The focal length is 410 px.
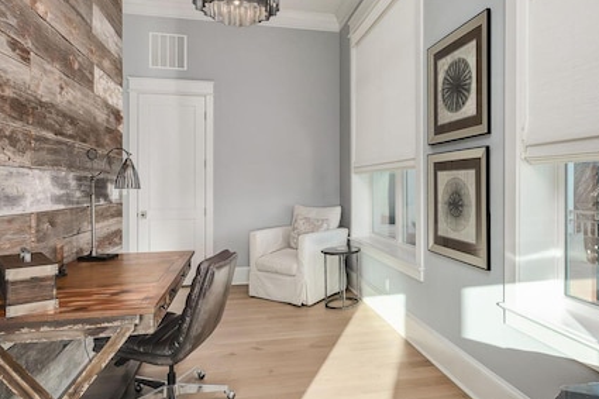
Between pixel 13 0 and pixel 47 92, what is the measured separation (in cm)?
43

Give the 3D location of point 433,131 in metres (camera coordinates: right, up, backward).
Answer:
(0.89, 0.45, -2.63)

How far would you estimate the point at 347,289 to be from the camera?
15.2ft

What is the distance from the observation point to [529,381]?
183cm

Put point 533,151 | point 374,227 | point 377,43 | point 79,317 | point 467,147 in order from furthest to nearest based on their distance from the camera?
point 374,227 > point 377,43 > point 467,147 > point 533,151 > point 79,317

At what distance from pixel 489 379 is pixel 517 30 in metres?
1.76

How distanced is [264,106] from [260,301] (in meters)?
2.27

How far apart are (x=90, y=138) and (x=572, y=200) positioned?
9.06 feet

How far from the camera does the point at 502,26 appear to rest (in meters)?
1.95

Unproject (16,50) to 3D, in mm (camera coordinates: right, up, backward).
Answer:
(-1227, 653, -1851)

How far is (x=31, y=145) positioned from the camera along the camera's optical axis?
200cm

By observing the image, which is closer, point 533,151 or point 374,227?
point 533,151

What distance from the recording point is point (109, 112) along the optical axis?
3009 mm

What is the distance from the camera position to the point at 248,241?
498 cm

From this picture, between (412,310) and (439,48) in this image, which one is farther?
(412,310)

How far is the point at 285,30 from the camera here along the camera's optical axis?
4.91m

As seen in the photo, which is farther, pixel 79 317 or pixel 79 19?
pixel 79 19

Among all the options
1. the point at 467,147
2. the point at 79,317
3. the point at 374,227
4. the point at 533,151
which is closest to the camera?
the point at 79,317

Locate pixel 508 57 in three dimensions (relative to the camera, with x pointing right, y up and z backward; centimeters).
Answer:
(102, 69, -190)

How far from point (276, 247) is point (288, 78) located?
2.04 m

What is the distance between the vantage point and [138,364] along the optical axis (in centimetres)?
287

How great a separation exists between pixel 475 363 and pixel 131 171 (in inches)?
89.1

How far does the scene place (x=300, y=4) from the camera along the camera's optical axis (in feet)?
15.2
